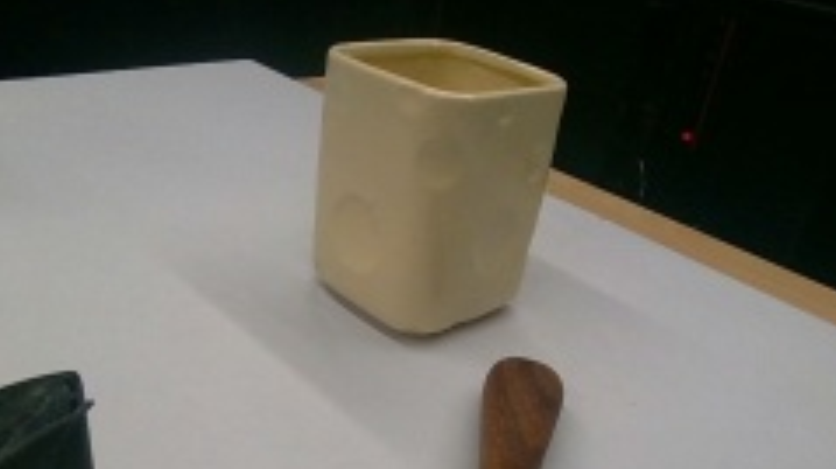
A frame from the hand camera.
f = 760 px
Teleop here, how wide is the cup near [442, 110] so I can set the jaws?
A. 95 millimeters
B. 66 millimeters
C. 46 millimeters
A. 95 millimeters

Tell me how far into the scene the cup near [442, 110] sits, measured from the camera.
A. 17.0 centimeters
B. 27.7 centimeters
B. 27.7 centimeters

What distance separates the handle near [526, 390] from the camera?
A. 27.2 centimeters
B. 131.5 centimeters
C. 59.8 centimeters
A. 27.2 centimeters

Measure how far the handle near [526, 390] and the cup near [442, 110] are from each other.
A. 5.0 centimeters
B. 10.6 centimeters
B. 10.6 centimeters

